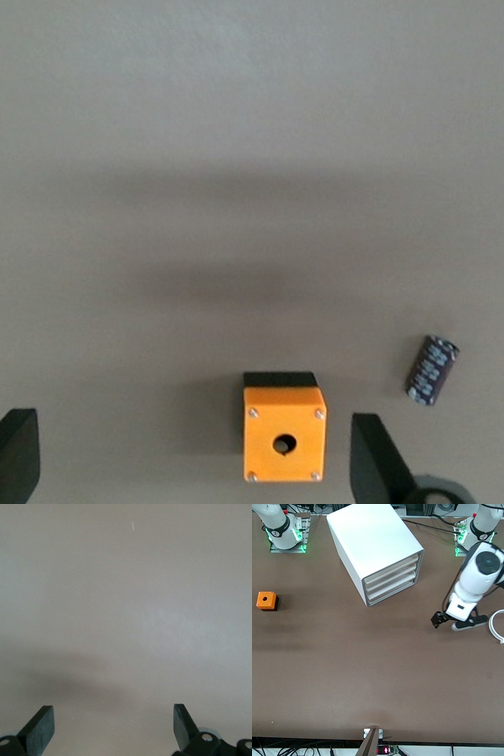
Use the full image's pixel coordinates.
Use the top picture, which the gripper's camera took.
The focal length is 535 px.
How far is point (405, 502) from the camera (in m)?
0.108
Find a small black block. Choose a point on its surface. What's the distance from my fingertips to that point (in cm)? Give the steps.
Where the fingertips would meet: at (199, 426), depth ≈ 16.4 cm
Small black block: at (431, 372), depth ≈ 50.6 cm
Forward = object depth - fingertip depth = 50.6 - 16.4 = 34.2 cm
Right of the fingertips ≈ 19.8 cm
Down from the fingertips ≈ 7.4 cm
Total distance = sqrt(forward^2 + right^2 + down^2) = sqrt(34.2^2 + 19.8^2 + 7.4^2) = 40.2 cm
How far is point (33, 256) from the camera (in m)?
0.491
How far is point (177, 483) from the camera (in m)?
0.555
